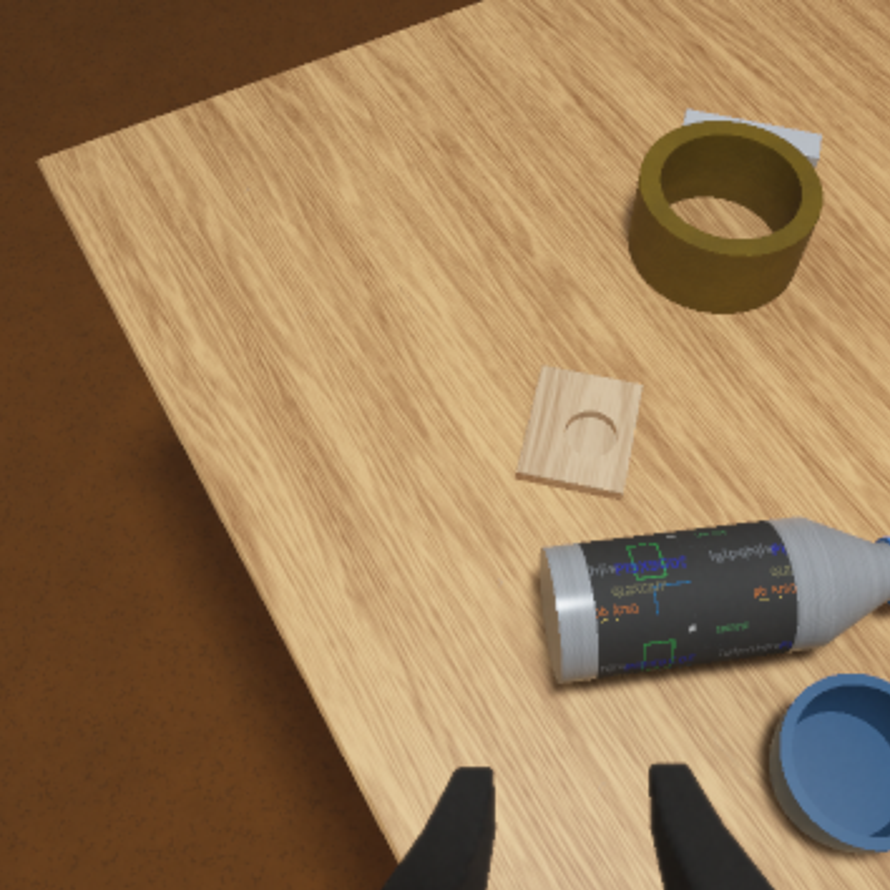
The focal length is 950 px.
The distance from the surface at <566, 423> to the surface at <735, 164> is 7.5 inches.
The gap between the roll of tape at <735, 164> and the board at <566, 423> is 2.5 inches.
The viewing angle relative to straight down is 30°.
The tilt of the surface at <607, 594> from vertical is 81°.
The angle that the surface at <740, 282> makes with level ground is 90°.
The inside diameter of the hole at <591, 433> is 1.0 inches.
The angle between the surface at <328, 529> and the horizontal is 0°.
